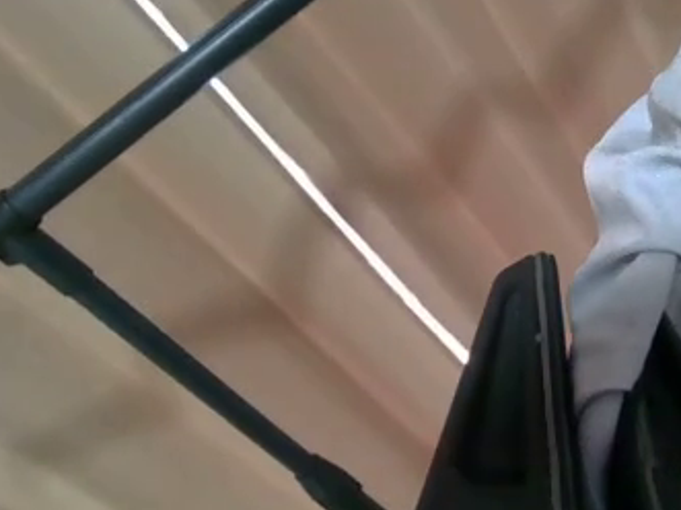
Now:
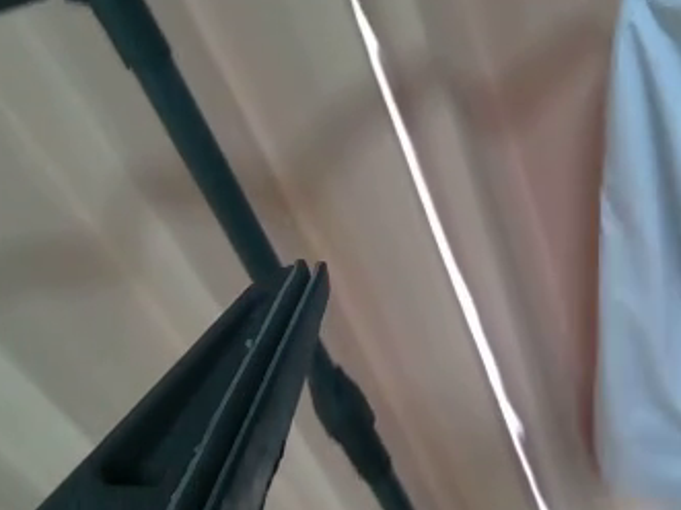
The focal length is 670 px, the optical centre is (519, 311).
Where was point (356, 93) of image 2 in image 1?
[296, 211]
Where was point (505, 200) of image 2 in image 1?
[459, 257]
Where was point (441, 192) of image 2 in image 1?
[396, 270]
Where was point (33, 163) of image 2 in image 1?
[71, 348]
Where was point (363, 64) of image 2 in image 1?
[291, 188]
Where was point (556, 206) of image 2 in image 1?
[509, 248]
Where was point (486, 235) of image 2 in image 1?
[449, 293]
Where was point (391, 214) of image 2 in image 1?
[363, 301]
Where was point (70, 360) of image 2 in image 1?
[147, 490]
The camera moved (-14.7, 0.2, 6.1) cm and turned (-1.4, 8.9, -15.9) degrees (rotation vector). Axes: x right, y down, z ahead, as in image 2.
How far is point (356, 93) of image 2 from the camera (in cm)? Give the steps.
In image 1: (296, 211)
Lens distortion: small
Without the rotation = (296, 211) rotated by (1.4, -8.9, 15.9) degrees = (215, 111)
Parallax in x = 215 - 356 = -141 px
Pixels from centre = 215 - 519 = -304 px
Depth = (focal length × move right - pixels from centre × move ahead) / parallax = (670 × (-14.7) - (-304) × 6.1) / (-141) = (-9849 - (-1854.4)) / (-141) = -7994.6 / (-141) = 56.7 cm
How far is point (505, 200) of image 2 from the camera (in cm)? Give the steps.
In image 1: (459, 257)
Lens distortion: small
Without the rotation = (459, 257) rotated by (1.4, -8.9, 15.9) degrees = (373, 210)
Parallax in x = 373 - 505 = -132 px
Pixels from centre = 373 - 519 = -146 px
Depth = (focal length × move right - pixels from centre × move ahead) / parallax = (670 × (-14.7) - (-146) × 6.1) / (-132) = (-9849 - (-890.6)) / (-132) = -8958.4 / (-132) = 67.9 cm
